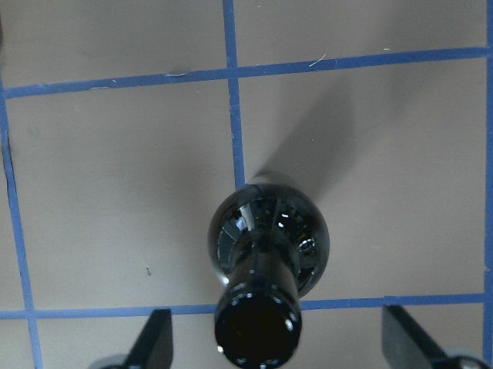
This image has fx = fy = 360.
[INFO] gripper-frame vertical shift to the bottle at column 265, row 247: Up: 1.1 inches.
[INFO] gripper advance to level with the bottle at column 265, row 247: 0.4 inches.
